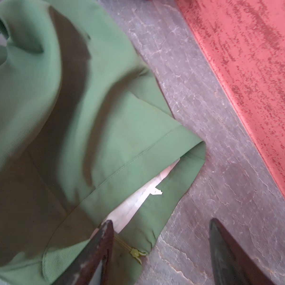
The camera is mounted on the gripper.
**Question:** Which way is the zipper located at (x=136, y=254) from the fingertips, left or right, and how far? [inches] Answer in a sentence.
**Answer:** The lateral offset of the zipper located at (x=136, y=254) from the gripper fingertips is 1.3 in left.

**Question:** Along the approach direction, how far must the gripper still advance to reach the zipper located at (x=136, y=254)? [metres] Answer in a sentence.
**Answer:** In the gripper's forward direction, the gap from the tips to the zipper located at (x=136, y=254) measures 0.066 m.

